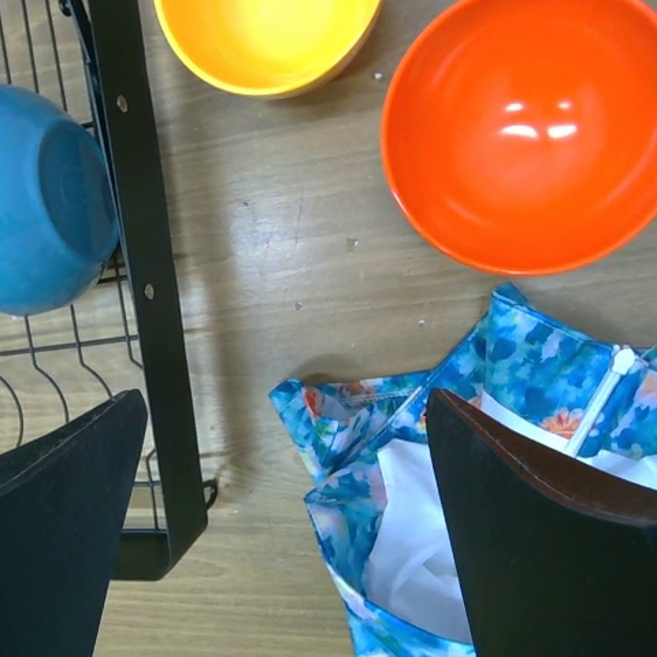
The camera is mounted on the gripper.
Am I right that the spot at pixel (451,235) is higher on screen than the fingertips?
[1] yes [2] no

1

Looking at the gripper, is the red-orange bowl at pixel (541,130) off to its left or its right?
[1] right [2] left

1

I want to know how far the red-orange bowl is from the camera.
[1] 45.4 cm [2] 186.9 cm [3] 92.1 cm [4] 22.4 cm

4

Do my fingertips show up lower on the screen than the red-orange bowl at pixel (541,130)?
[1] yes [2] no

1

